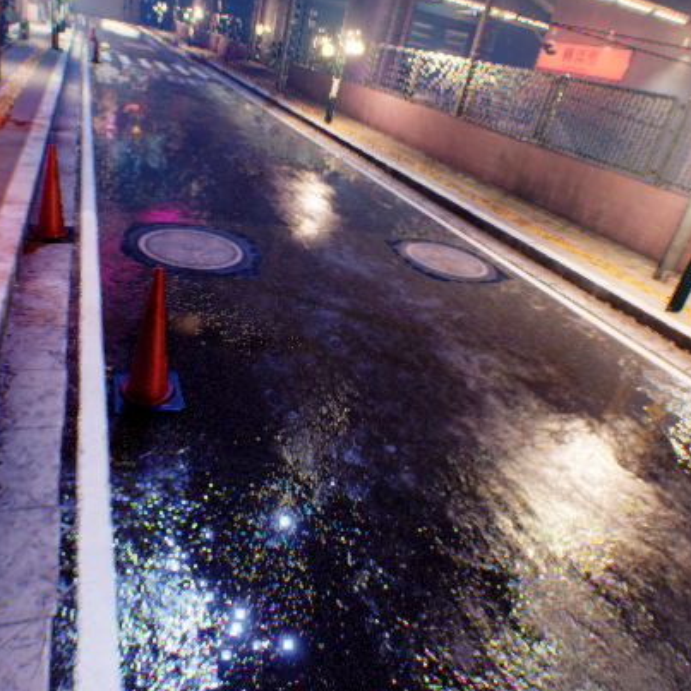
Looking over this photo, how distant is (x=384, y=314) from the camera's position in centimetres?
516

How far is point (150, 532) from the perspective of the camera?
257 cm

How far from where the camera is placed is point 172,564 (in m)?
2.46

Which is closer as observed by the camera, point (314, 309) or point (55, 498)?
point (55, 498)

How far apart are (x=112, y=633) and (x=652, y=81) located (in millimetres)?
33583

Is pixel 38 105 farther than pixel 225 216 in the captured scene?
Yes

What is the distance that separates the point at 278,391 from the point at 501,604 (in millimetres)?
1764

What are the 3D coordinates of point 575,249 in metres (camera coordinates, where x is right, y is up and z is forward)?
(3.31, 1.44, 8.04)

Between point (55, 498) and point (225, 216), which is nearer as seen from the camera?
point (55, 498)

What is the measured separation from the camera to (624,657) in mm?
2662

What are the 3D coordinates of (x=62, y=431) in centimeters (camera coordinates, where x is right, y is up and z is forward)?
(-153, -44, 294)

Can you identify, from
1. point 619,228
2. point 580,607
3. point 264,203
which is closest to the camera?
point 580,607

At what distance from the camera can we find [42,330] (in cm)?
365

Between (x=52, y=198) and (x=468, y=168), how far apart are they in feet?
30.0

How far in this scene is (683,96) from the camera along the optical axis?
86.1 ft

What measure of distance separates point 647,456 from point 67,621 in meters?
3.73

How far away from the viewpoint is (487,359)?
485 centimetres

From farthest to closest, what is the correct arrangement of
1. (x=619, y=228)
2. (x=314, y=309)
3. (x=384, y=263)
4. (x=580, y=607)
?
(x=619, y=228)
(x=384, y=263)
(x=314, y=309)
(x=580, y=607)

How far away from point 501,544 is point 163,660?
5.71ft

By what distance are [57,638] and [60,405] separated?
4.46 ft

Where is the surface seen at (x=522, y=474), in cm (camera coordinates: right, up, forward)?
(108, -77, 360)

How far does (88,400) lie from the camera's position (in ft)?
10.5

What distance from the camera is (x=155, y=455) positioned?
9.75 feet
